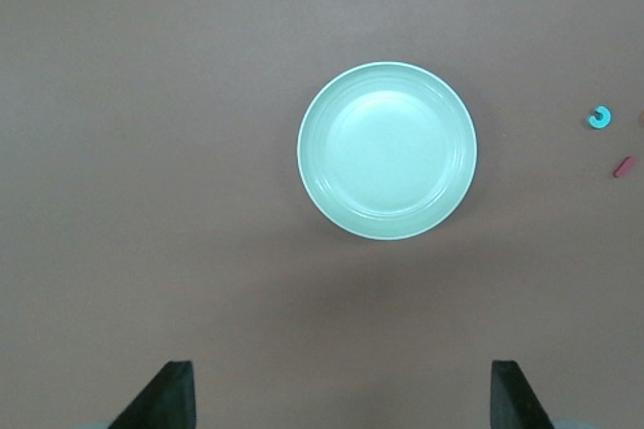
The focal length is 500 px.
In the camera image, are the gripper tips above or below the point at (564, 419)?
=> above
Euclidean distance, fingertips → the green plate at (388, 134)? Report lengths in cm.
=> 42
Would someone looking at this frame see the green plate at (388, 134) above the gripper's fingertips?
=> yes
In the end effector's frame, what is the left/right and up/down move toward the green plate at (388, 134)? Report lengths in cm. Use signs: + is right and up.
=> 2, 8
